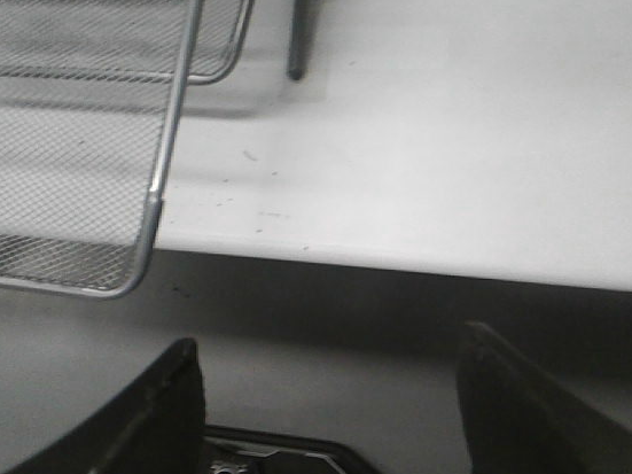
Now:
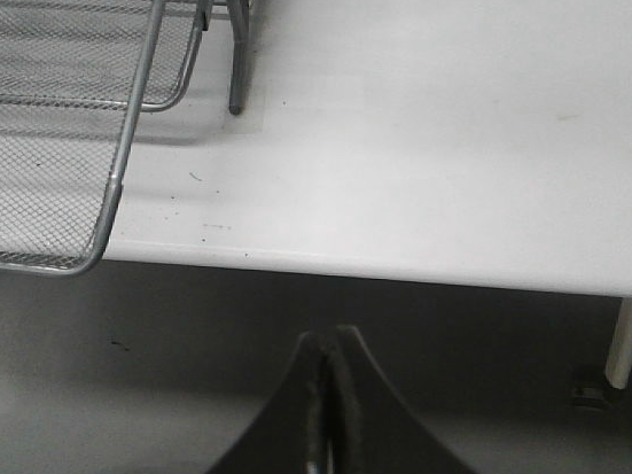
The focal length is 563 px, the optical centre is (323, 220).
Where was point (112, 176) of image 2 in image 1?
[152, 188]
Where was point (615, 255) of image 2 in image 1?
out of view
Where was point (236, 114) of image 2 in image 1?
[297, 79]
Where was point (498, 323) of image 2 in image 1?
hidden
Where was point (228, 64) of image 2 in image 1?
[285, 20]
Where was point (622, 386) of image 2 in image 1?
out of view
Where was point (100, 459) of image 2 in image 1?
hidden
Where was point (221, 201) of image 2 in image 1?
[280, 185]
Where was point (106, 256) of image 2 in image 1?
[156, 246]
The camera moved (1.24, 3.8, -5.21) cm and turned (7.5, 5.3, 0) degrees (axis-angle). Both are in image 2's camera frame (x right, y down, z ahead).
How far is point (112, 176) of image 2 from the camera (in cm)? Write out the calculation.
Match in image 1: (152, 188)
Lens distortion: small
Corrected for the turn = (152, 188) rotated by (-7.5, -5.3, 0) degrees = (93, 262)
Disparity in y = 262 - 176 = 86 px
Pixels from centre = 262 - 220 = 42 px
Depth = (focal length · move down - pixels from centre · move ahead) / disparity = (563 · 3.8 - 42 · (-5.21)) / 86 = (2139.4 - (-218.82)) / 86 = 2358.22 / 86 = 27.4 cm
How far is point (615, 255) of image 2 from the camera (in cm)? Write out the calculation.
Match in image 1: out of view, so can't triangulate
Estimated depth ≈ 37.5 cm
